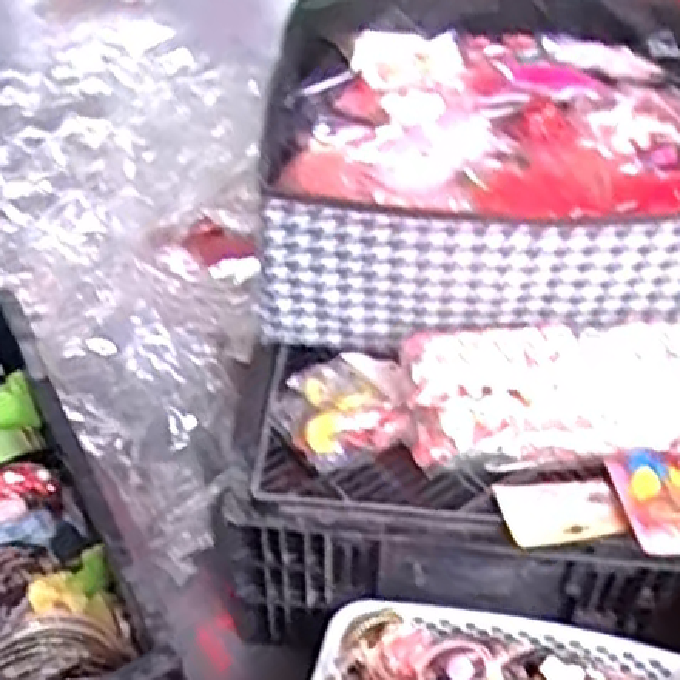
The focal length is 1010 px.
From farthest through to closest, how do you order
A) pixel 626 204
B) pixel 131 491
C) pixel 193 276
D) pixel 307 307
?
pixel 193 276
pixel 131 491
pixel 307 307
pixel 626 204

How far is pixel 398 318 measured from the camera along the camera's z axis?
2.671 feet

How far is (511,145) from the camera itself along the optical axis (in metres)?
0.81

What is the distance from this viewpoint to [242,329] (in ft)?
3.65

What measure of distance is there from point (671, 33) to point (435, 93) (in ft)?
0.88

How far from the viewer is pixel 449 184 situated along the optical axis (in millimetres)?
763

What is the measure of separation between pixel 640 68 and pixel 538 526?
0.43m

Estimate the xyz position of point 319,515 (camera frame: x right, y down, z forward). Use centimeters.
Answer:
(-1.5, 13.2, 74.8)

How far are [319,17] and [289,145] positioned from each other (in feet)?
0.55

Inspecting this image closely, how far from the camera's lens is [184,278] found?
114.6 cm

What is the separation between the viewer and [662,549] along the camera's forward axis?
2.285ft

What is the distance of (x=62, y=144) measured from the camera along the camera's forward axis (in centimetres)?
122.8

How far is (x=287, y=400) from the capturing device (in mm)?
831

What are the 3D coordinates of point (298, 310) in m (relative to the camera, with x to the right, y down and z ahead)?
(-0.034, -0.024, 0.829)

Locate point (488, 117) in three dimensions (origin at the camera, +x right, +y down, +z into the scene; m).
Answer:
(0.121, -0.181, 0.834)

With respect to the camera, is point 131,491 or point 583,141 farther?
point 131,491

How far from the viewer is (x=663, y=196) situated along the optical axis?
0.76 metres

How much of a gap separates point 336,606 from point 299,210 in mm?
312

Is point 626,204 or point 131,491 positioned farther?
point 131,491

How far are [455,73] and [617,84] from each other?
15.0 centimetres

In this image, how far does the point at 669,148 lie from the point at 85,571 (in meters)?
0.56

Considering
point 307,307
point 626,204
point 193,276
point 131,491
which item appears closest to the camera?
point 626,204

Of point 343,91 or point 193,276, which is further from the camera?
point 193,276
